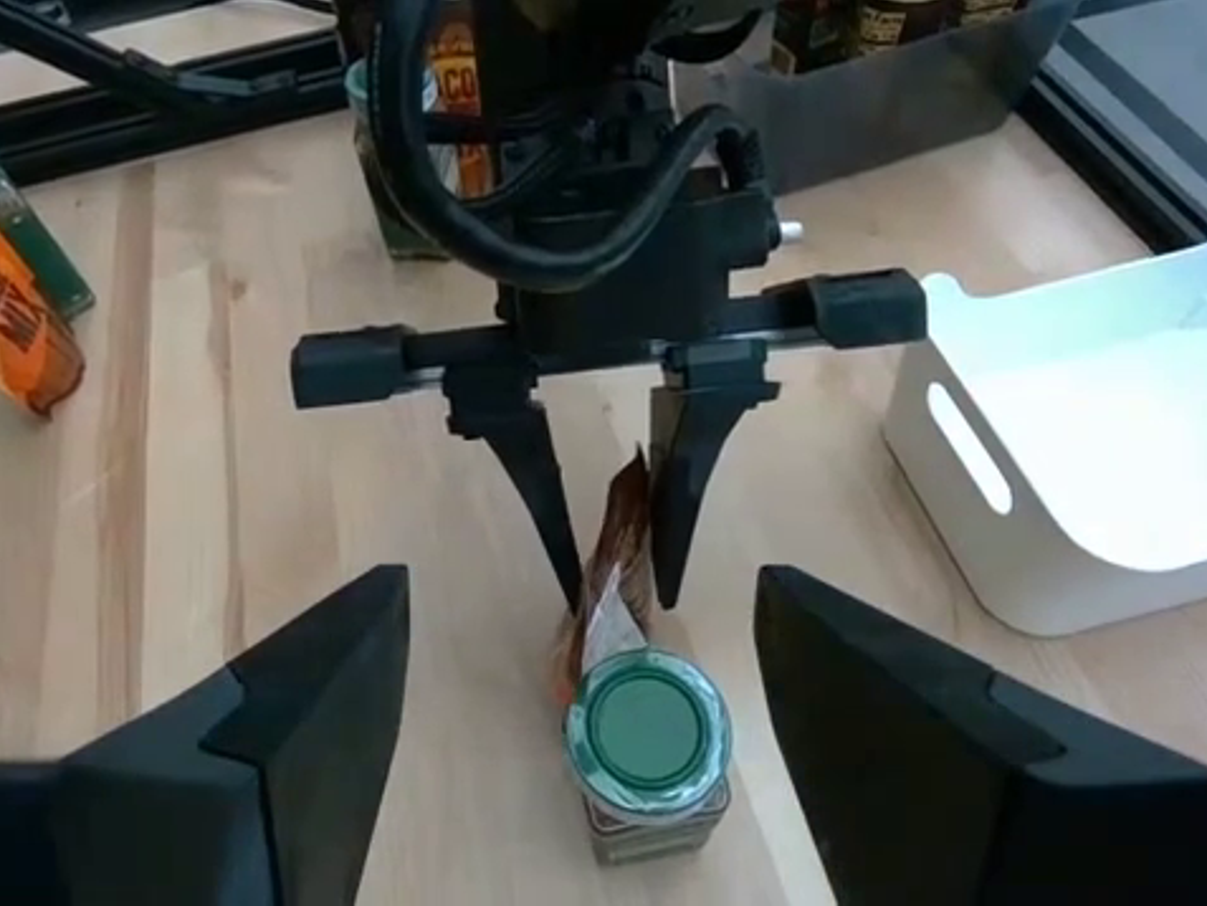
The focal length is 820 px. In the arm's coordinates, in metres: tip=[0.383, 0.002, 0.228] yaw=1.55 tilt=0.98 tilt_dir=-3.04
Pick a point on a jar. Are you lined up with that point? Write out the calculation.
Jar: pixel (649, 740)
Spot straight below the gripper: (629, 804)
Error right in the picture ≈ 0.007 m
Error up in the picture ≈ 0.015 m
Picture right, in the arm's axes = (cos(yaw), sin(yaw)) = (cos(1.55), sin(1.55)) = (0.021, 1.000)
Picture up, in the arm's axes = (-sin(yaw), cos(yaw)) = (-1.000, 0.021)
Move = error right × picture right + error up × picture up = 0.007 × (0.021, 1.000) + 0.015 × (-1.000, 0.021) = (-0.015, 0.007) m
Goal = tip + move = (0.383, 0.002) + (-0.015, 0.007) = (0.368, 0.009) m
Length of the move = √((-0.015)² + 0.007²) = 0.017 m
Lined up (within 0.02 m)? 0.017 < 0.02, so yes
